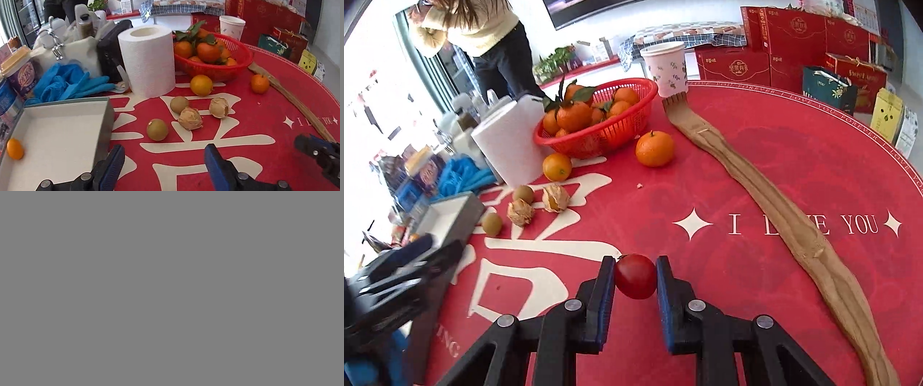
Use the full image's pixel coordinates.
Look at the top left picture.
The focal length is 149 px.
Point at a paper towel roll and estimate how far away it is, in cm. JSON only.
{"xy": [149, 60], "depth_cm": 19.4}
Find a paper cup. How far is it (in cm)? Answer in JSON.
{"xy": [231, 27], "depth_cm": 30.5}
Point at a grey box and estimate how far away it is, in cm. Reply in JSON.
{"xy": [56, 135], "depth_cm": 19.5}
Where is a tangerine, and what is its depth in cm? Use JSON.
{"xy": [260, 83], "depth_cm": 21.8}
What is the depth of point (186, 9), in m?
1.220
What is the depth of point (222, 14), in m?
1.244
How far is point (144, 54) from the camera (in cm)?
18.6
